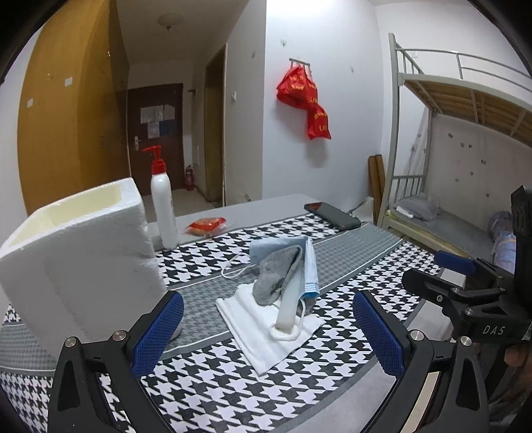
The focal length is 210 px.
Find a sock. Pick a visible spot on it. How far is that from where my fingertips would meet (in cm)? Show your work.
Where the fingertips would meet: pixel (267, 285), depth ≈ 13.1 cm
Sock: pixel (276, 278), depth ≈ 26.7 cm
Ahead = object depth - fingertip depth = 26.7 - 13.1 = 13.6 cm
Right of the fingertips ≈ 1.2 cm
Down from the fingertips ≈ 2.7 cm
Straight-line distance = √(ahead² + right² + down²) = √(13.6² + 1.2² + 2.7²) = 13.9 cm
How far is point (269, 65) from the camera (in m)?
1.084
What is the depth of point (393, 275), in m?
0.308
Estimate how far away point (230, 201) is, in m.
2.141
